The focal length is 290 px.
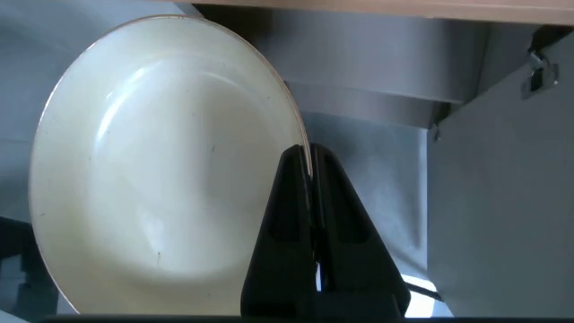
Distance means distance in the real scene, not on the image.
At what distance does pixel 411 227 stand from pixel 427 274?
14.3cm

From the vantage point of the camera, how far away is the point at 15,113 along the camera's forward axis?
0.491 meters

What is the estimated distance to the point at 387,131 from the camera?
944 mm

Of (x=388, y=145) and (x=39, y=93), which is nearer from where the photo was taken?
(x=39, y=93)

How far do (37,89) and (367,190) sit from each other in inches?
33.75

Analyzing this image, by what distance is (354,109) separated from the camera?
86.5 centimetres

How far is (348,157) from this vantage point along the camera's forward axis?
0.968 meters

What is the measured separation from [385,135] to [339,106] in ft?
0.635

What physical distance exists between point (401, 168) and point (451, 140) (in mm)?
341

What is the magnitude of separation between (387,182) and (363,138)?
0.526 ft

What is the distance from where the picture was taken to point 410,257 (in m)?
0.900

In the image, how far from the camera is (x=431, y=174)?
2.456ft

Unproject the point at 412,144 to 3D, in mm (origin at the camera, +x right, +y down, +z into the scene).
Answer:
(404, -58, 925)

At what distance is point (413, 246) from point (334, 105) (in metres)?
0.503

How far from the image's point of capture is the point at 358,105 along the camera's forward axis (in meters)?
0.856

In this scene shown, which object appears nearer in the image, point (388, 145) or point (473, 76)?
point (473, 76)

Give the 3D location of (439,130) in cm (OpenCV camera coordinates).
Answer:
(36.2, -7.5, 68.3)

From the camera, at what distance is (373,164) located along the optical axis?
3.114 feet

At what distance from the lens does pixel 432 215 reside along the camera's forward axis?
748 mm

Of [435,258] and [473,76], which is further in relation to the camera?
[435,258]

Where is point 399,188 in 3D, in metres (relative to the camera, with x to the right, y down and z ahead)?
(0.363, 0.085, 0.925)
